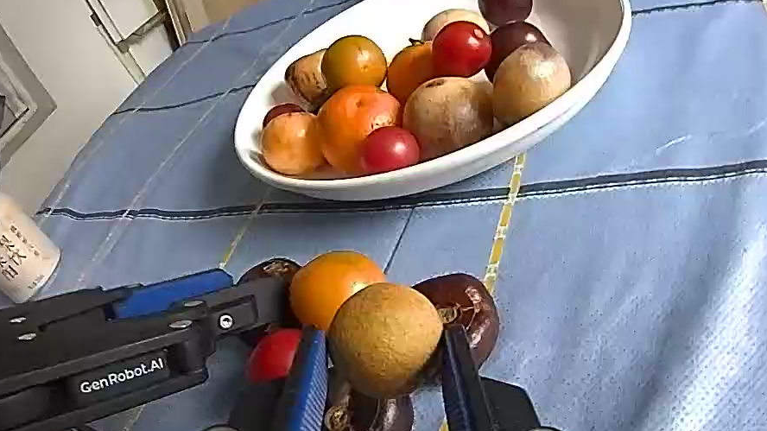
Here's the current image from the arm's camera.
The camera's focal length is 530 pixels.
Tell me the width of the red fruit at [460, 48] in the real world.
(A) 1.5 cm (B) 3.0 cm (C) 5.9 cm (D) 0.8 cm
B
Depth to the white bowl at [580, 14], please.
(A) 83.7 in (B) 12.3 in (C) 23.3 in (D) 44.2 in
B
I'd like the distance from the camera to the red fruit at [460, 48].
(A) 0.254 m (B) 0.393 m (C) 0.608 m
A
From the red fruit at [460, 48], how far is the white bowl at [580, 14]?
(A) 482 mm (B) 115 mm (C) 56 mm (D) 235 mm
B
